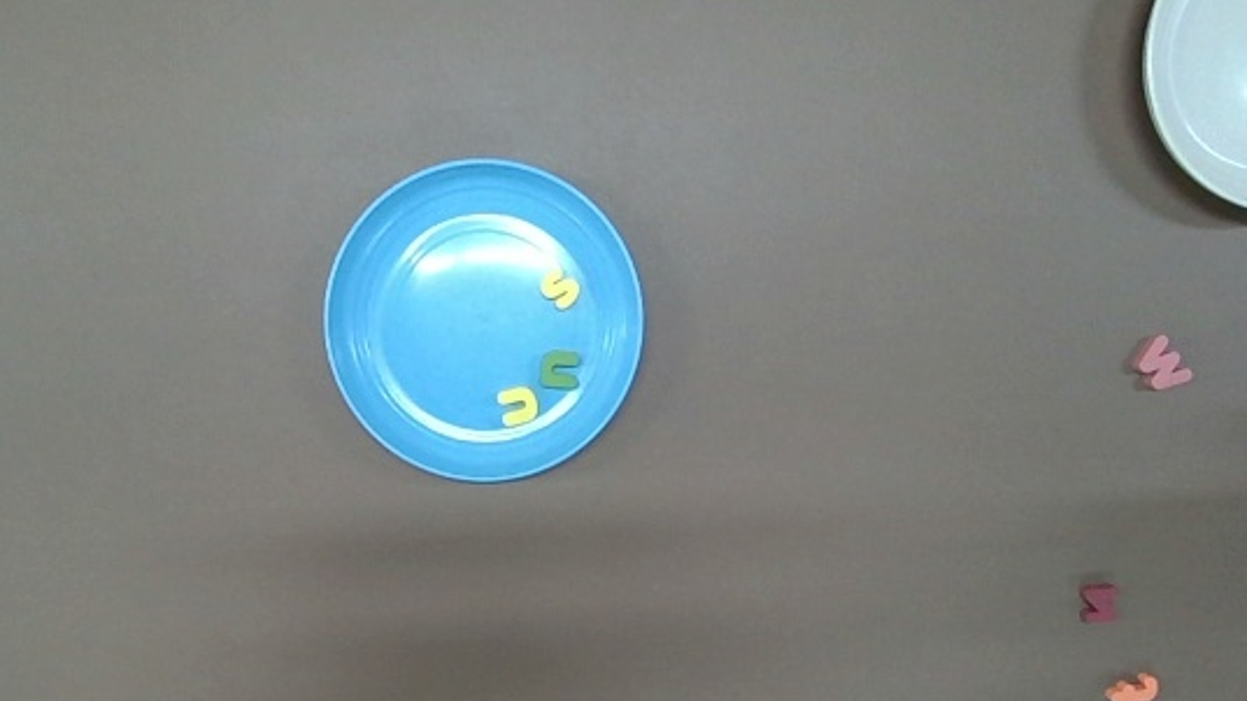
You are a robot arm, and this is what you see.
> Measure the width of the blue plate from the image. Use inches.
7.7 inches
